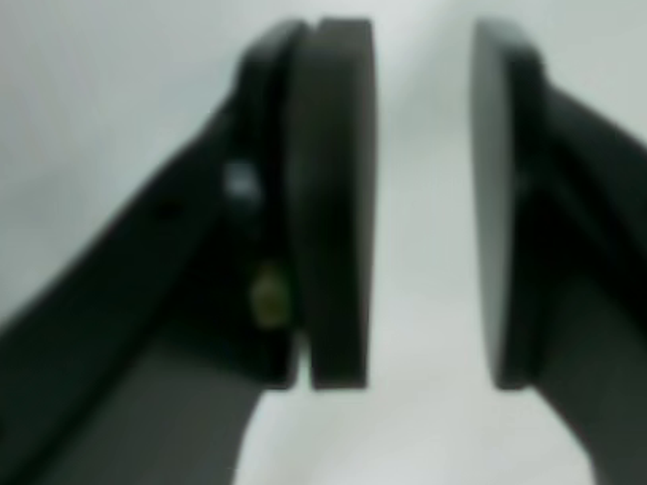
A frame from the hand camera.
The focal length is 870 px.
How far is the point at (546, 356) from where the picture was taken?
Depth: 9.9 centimetres.
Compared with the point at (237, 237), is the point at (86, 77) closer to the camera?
nope
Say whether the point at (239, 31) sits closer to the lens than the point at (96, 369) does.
nope
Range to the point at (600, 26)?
22.5 centimetres from the camera.
